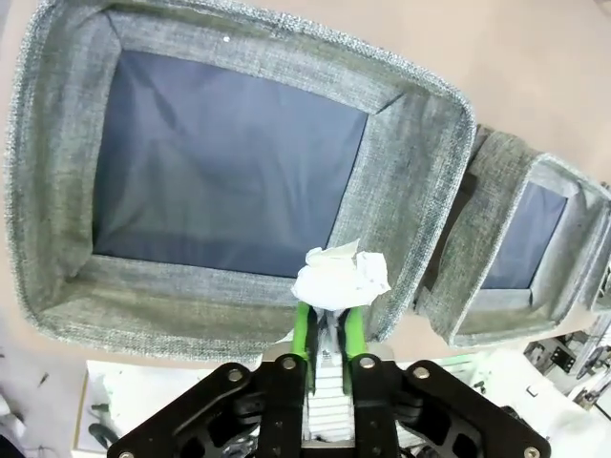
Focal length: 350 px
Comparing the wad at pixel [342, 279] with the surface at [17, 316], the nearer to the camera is the wad at pixel [342, 279].
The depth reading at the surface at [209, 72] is 22.4 cm.
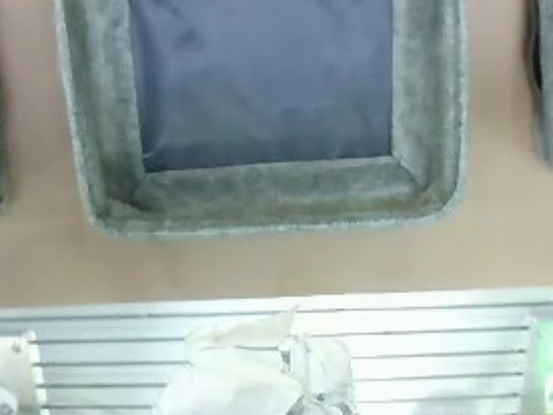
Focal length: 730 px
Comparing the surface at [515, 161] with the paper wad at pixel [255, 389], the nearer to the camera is the paper wad at pixel [255, 389].
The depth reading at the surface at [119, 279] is 63.2 cm.
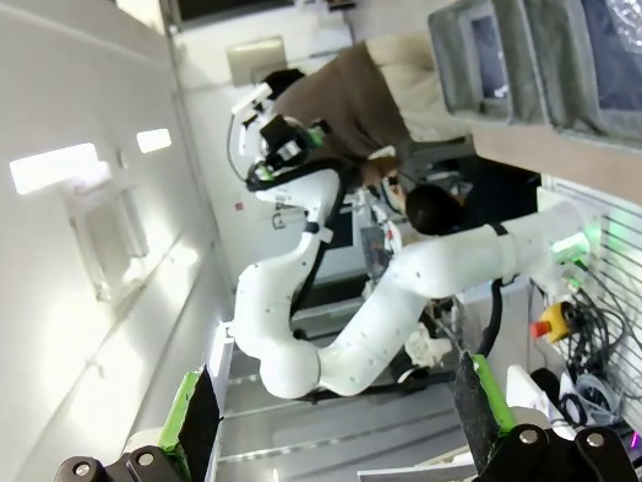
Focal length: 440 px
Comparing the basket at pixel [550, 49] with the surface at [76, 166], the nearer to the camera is the basket at pixel [550, 49].
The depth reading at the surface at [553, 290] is 86.4 cm.
